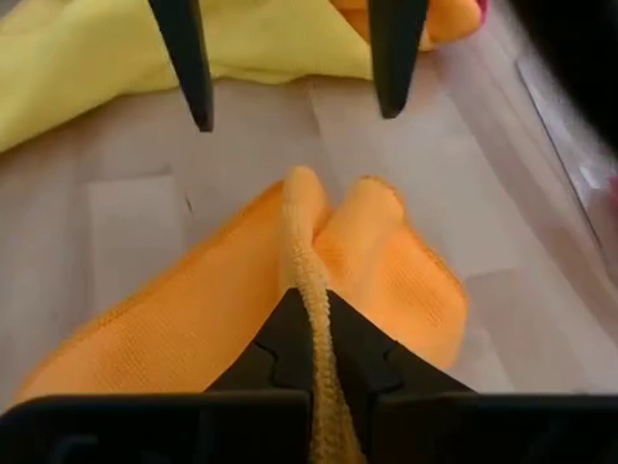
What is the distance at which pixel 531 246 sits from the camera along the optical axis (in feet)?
0.846

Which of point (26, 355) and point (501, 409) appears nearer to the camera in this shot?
point (501, 409)

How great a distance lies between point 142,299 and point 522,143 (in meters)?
0.276

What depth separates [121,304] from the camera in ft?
0.565

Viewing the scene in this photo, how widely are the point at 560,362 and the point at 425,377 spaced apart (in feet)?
0.646

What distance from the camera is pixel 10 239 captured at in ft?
0.579

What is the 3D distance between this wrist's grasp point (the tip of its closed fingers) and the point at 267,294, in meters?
0.074

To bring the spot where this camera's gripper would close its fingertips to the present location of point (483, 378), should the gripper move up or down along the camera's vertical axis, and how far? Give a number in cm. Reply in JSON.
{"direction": "down", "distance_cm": 5.1}

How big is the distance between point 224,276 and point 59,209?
0.282ft

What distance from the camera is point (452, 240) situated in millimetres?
244

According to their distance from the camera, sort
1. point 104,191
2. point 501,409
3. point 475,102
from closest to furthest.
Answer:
point 501,409
point 104,191
point 475,102

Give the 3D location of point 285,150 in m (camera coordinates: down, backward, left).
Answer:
(-0.048, -0.247, 0.014)

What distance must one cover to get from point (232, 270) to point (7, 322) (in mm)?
94

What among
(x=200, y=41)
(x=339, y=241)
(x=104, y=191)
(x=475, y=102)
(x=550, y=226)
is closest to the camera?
(x=200, y=41)

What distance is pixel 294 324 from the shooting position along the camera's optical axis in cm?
8.3

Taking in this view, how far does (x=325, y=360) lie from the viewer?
0.083 m

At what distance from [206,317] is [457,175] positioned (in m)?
0.184

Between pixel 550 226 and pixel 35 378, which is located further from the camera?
pixel 550 226

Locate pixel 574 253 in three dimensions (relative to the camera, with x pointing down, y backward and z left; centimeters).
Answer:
(1.3, -26.5, -16.1)

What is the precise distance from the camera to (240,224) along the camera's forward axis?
0.204 metres

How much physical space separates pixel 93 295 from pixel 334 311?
0.424ft

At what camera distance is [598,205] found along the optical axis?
292mm

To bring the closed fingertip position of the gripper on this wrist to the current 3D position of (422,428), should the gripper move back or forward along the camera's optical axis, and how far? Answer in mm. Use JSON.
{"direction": "back", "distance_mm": 62}

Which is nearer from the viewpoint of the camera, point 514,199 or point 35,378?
point 35,378

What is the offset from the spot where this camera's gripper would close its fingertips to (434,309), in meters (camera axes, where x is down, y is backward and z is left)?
(0.012, -0.062, -0.047)

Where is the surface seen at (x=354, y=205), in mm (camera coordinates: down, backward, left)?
(-10, -167, -18)

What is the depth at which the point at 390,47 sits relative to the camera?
0.120m
